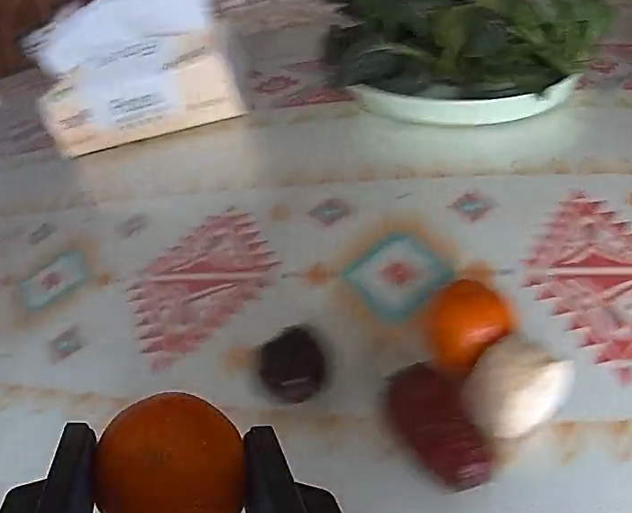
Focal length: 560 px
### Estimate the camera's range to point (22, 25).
About 810 mm

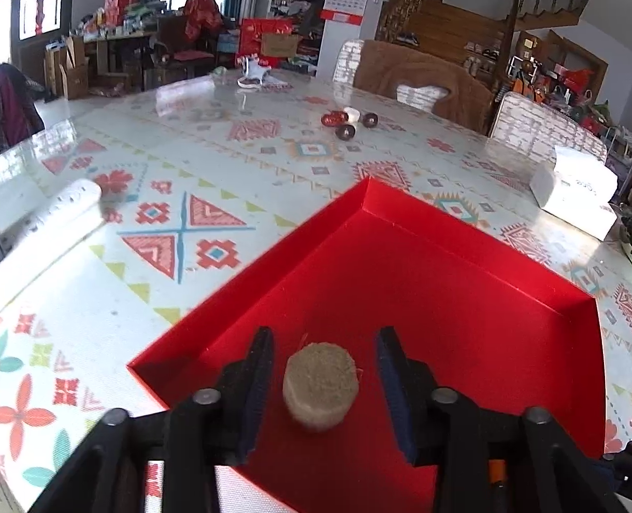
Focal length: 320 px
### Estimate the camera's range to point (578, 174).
About 348 mm

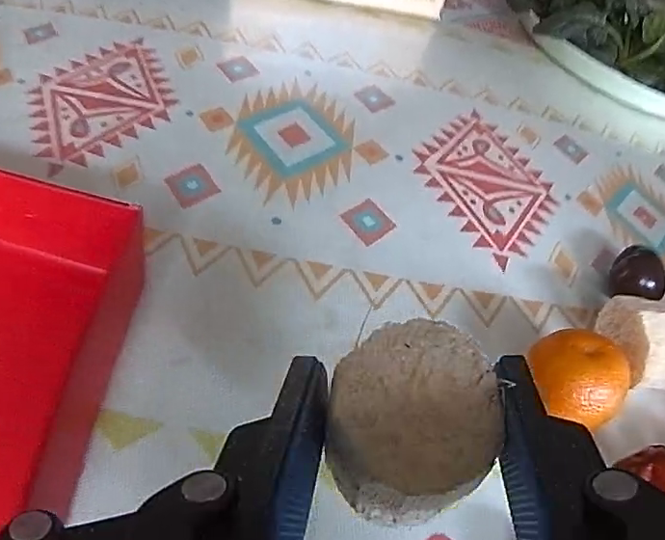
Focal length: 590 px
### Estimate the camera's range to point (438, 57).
About 340 mm

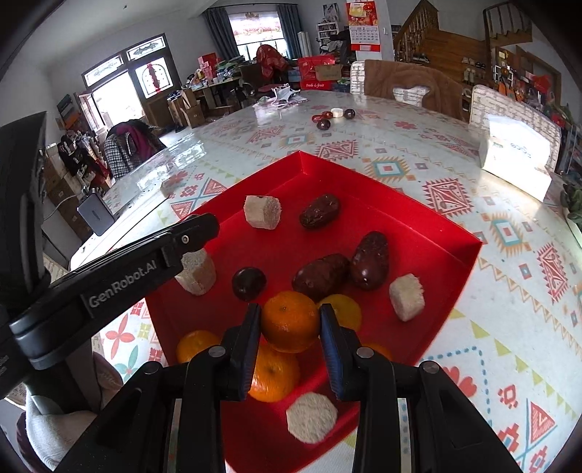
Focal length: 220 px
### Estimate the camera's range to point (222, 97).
About 3222 mm

